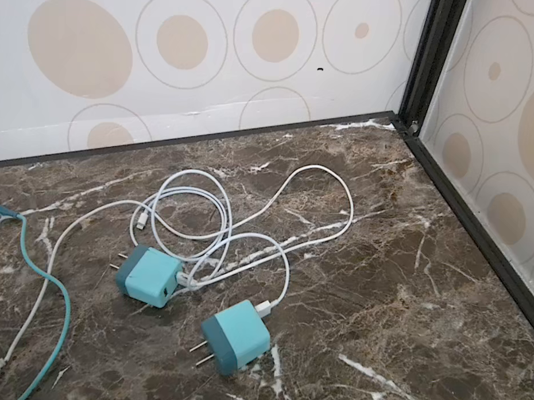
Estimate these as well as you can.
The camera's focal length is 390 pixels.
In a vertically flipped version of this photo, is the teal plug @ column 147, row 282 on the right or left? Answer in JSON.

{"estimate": "left"}

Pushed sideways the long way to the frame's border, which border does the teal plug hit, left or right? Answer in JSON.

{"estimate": "right"}

